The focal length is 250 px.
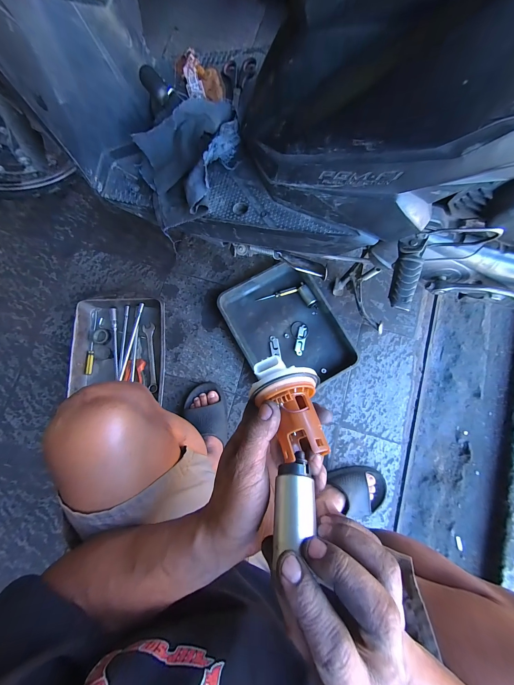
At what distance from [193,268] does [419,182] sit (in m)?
0.605

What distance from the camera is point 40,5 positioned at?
0.305 m

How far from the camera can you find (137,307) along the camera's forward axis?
700 millimetres

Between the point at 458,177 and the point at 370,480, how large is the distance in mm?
650

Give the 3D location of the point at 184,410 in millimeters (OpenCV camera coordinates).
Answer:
(-191, 178, 647)

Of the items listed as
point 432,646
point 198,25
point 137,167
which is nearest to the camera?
point 432,646

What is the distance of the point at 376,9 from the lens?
0.708ft

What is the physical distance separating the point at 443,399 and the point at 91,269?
3.679ft

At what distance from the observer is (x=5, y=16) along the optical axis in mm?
282

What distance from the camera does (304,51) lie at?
0.267 metres

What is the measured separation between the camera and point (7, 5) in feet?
0.951

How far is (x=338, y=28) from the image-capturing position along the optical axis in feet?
0.783

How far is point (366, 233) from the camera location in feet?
1.200

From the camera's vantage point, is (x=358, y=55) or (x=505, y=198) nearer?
(x=358, y=55)

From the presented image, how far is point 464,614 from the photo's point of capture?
0.292 metres

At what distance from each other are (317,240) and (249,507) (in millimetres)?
370

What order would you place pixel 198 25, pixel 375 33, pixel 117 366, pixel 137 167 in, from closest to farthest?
pixel 375 33
pixel 137 167
pixel 117 366
pixel 198 25

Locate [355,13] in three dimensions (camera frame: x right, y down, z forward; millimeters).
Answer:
(90, -300, 225)

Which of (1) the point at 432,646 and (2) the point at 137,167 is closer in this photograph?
(1) the point at 432,646

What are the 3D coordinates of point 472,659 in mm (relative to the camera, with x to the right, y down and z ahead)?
(228, 336, 261)

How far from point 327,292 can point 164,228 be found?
47.5 cm

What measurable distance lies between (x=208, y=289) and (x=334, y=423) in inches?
20.65

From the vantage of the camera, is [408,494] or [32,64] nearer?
[32,64]
